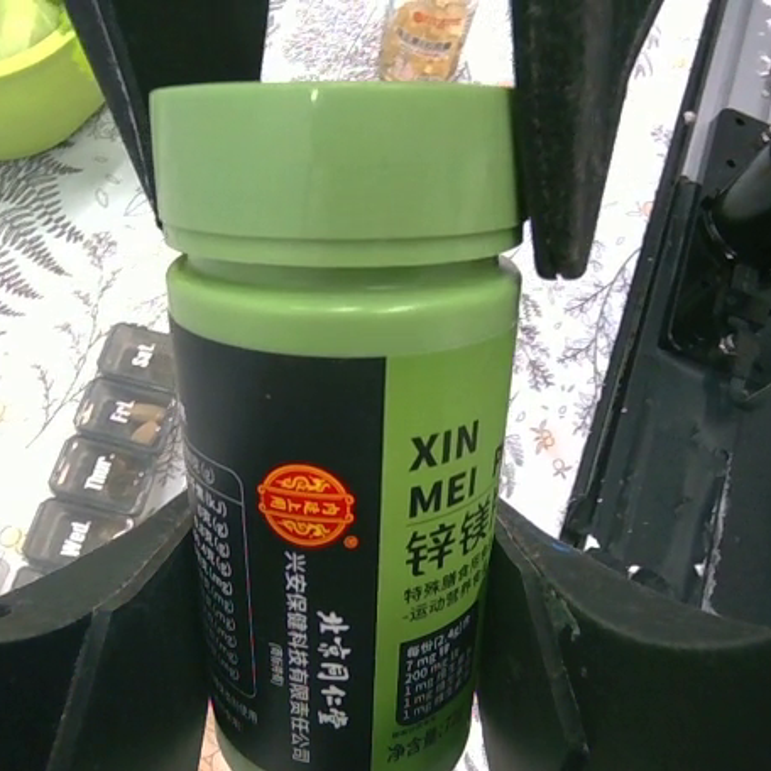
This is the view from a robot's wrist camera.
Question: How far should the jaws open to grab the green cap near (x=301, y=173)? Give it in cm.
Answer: 1.8 centimetres

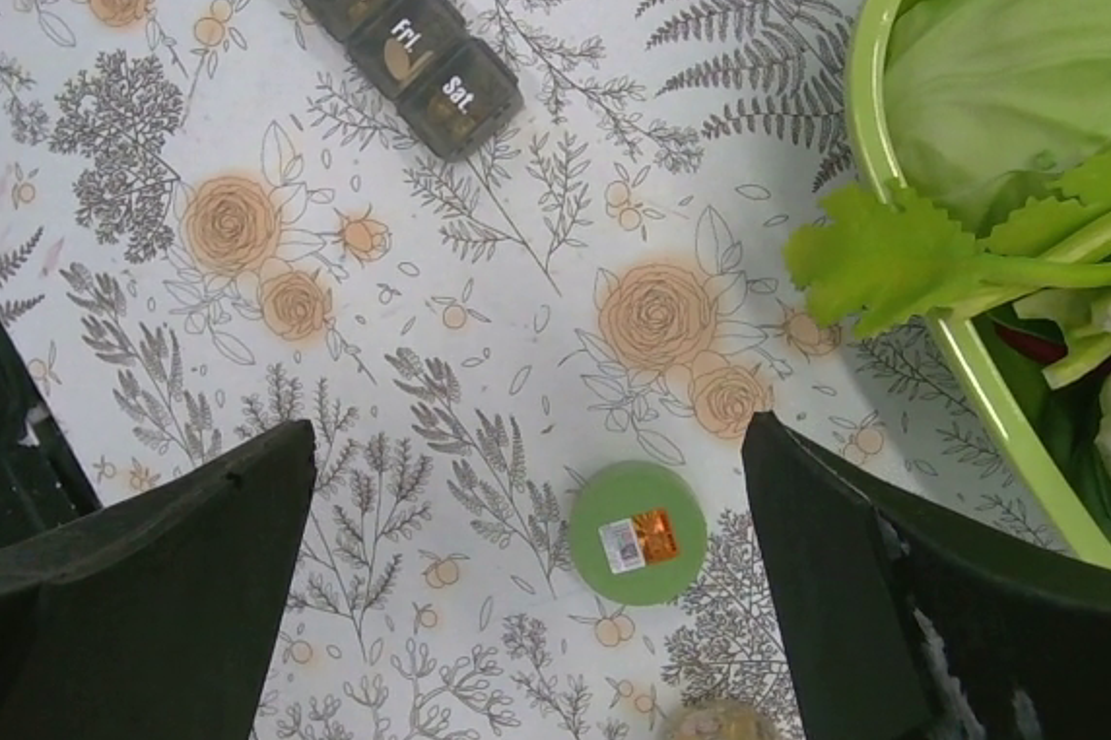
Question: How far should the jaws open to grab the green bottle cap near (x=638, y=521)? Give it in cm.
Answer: 4.8 centimetres

